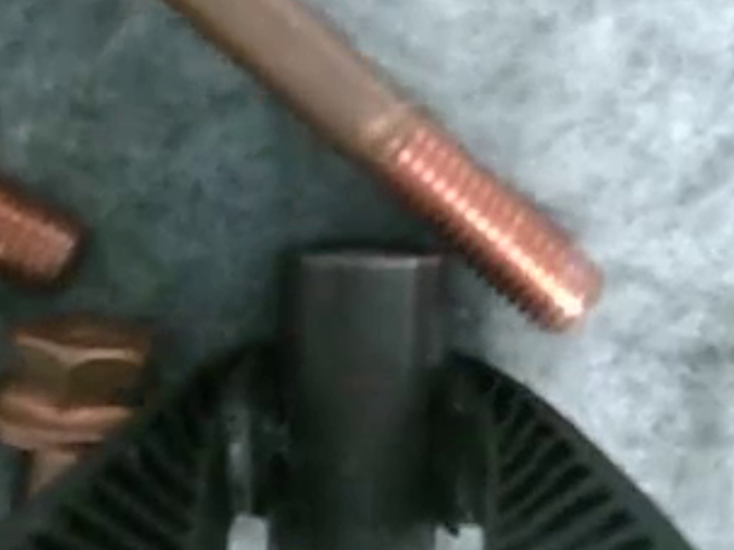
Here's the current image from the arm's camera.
Depth reading at the black sleeve located at (359, 316)?
A. 2.3 inches
B. 4.1 inches
-> B
Depth to the copper bolt located at (294, 54), please.
A. 2.5 inches
B. 7.0 inches
C. 1.5 inches
D. 4.2 inches
-> D
How long would a straight line from the black sleeve located at (359, 316) to the copper bolt located at (294, 54) be?
A. 1.7 inches
B. 1.0 inches
-> B
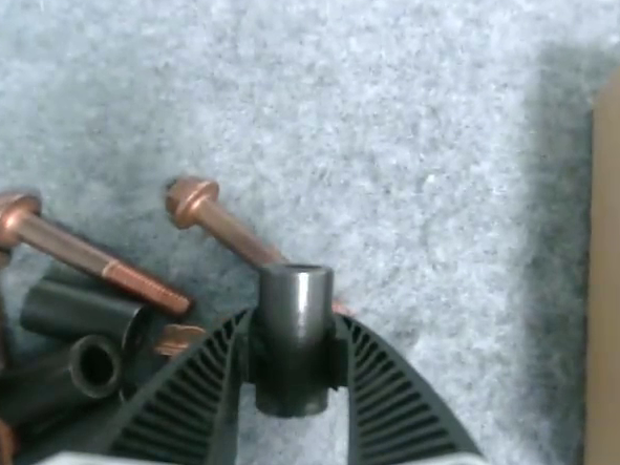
Depth reading at the dark sleeve located at (297, 344)?
A. 2.6 inches
B. 0.8 inches
C. 1.5 inches
D. 4.5 inches
-> D
Depth to the surface at (18, 230), please.
A. 3.2 inches
B. 6.0 inches
-> B
How long would a straight line from the surface at (503, 155) to the dark sleeve located at (297, 344) be?
A. 8.3 inches
B. 4.4 inches
C. 15.7 inches
D. 29.5 inches
-> B
